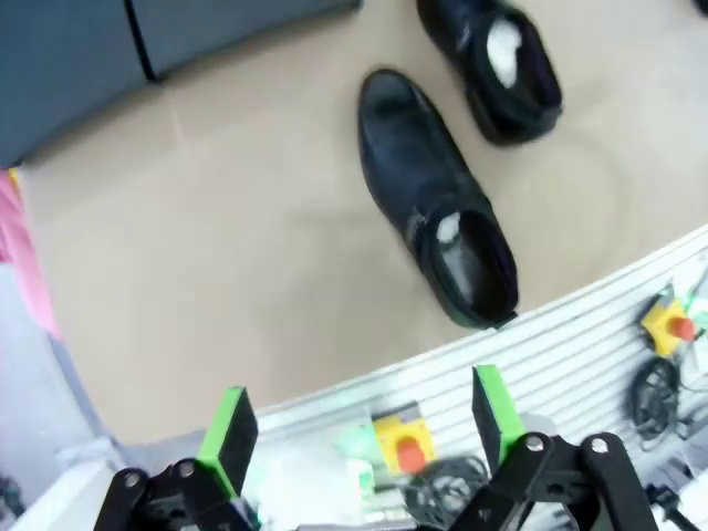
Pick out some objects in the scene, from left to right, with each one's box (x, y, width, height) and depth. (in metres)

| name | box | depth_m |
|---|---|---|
| pink cloth | [0, 170, 61, 170] | 0.740 |
| black leather shoe | [358, 70, 160, 257] | 0.342 |
| coiled black cable | [402, 456, 87, 74] | 0.568 |
| black leather shoe | [417, 0, 145, 145] | 0.317 |
| coiled black cable | [629, 357, 51, 88] | 0.570 |

